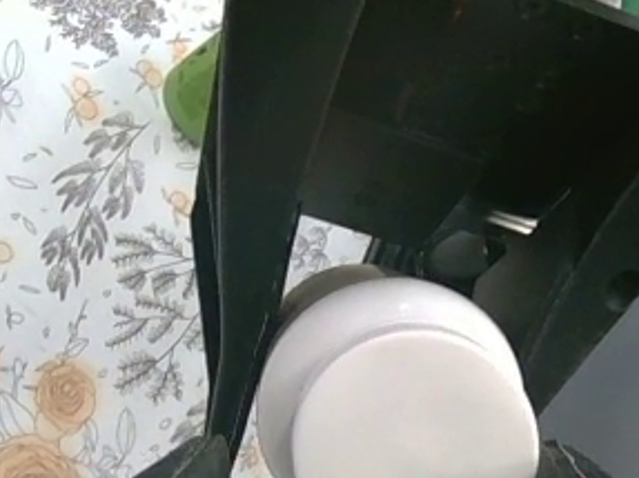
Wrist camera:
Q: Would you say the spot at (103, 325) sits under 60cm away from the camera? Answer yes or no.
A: Yes.
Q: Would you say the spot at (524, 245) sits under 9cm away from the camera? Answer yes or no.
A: No.
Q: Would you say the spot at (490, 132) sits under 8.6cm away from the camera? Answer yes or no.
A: No.
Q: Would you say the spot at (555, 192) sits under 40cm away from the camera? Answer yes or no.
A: Yes.
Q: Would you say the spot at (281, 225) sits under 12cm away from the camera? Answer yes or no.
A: No.
